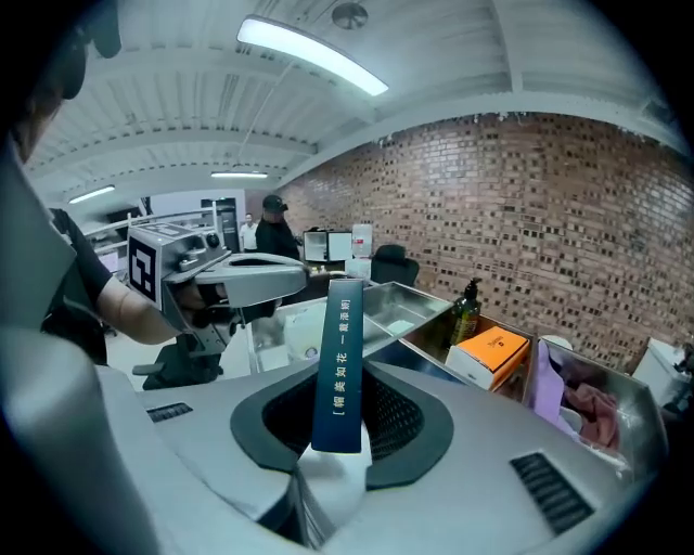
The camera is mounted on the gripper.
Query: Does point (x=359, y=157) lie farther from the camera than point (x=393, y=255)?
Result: yep
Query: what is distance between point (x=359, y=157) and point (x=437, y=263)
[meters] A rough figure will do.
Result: 2.7
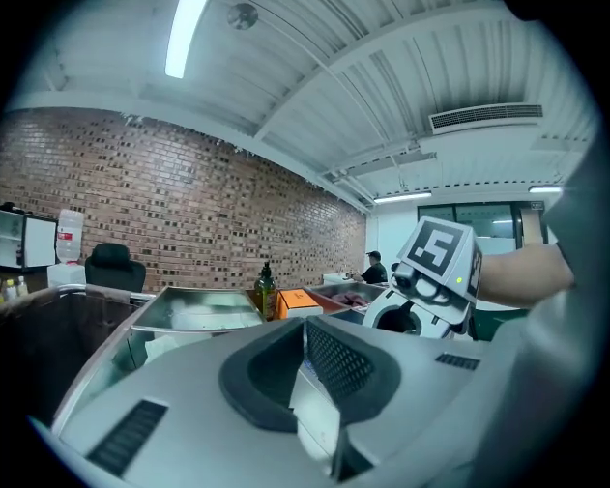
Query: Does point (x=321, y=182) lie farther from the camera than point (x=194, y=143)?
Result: yep
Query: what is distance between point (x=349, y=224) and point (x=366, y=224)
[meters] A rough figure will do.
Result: 1.5
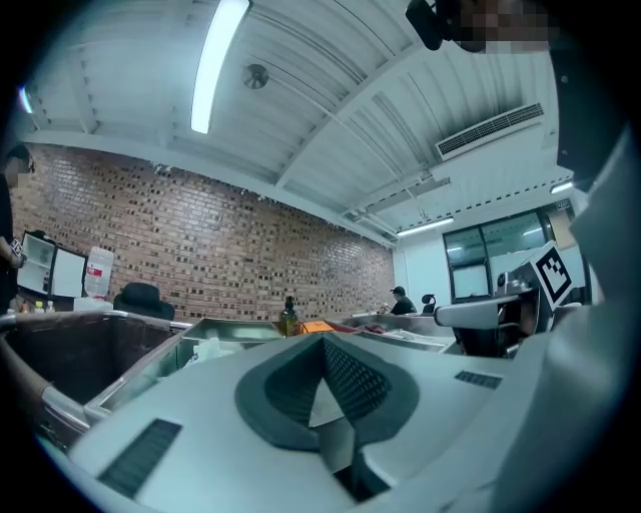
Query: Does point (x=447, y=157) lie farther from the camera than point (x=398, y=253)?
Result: nope
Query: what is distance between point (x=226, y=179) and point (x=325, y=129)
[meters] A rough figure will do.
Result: 2.0
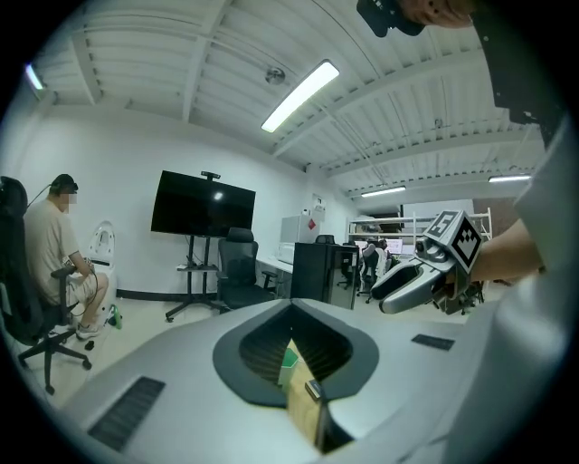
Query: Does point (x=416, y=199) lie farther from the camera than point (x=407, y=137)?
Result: yep
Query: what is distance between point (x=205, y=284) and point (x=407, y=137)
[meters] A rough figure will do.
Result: 6.2
